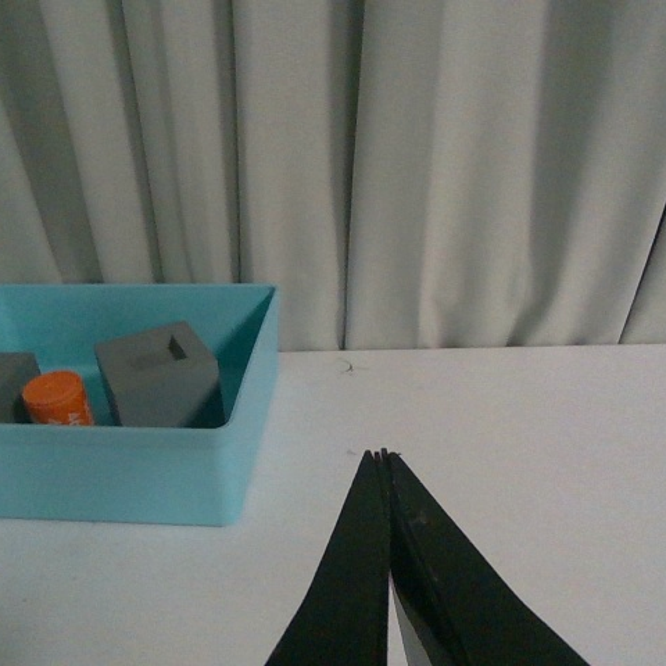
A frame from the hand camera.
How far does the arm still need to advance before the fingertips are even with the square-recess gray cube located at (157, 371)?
32.1 cm.
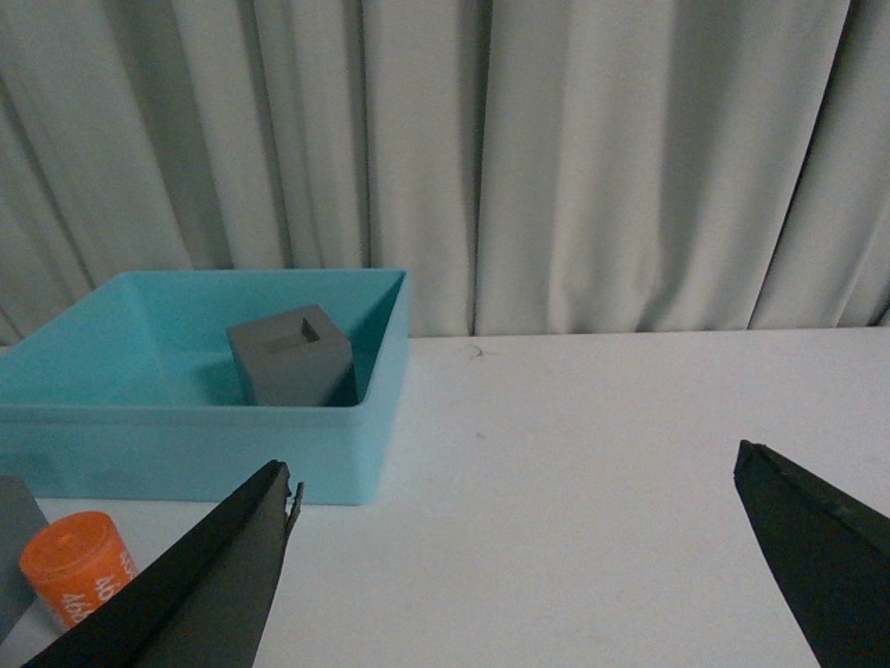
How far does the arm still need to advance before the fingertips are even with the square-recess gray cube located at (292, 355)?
32.8 cm.
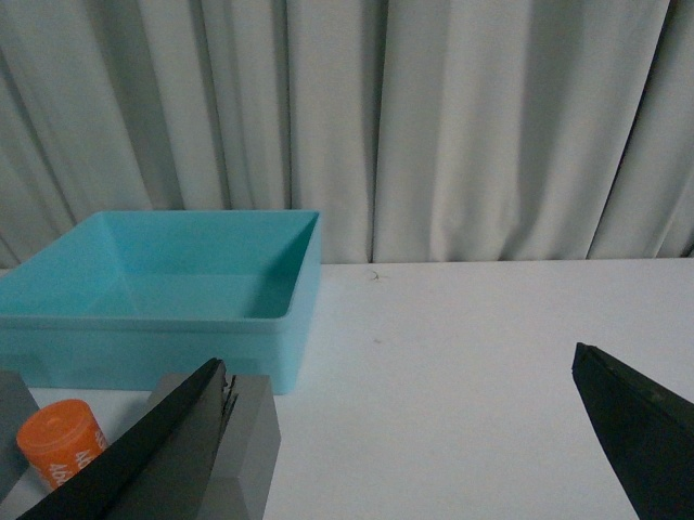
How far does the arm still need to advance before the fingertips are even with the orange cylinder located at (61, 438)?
12.3 cm.
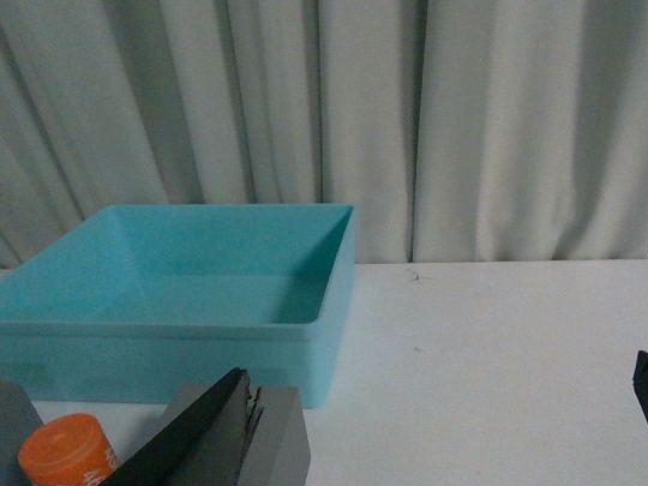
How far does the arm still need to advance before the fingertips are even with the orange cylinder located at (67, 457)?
12.2 cm.
